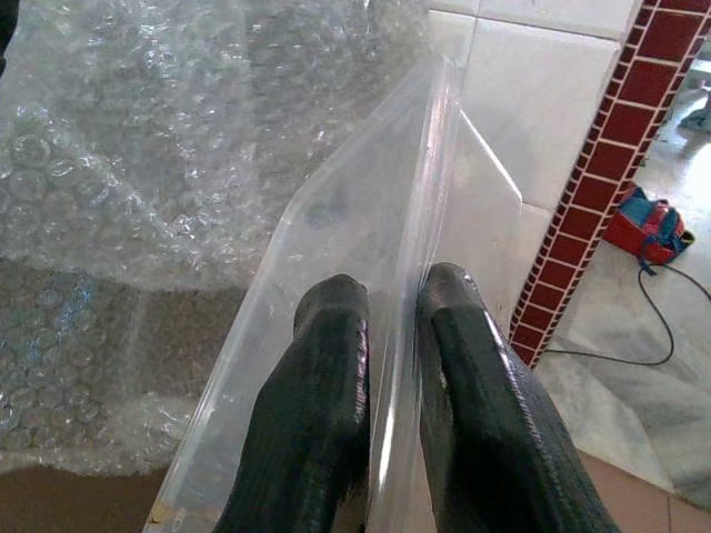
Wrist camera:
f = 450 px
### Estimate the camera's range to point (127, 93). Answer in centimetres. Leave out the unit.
12.8

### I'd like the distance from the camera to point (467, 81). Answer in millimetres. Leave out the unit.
586

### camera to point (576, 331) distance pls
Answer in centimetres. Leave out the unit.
105.7

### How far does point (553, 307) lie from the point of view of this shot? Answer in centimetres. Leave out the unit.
71.7

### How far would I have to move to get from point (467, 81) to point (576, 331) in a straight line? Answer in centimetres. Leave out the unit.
72.2

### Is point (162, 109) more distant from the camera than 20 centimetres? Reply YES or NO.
NO

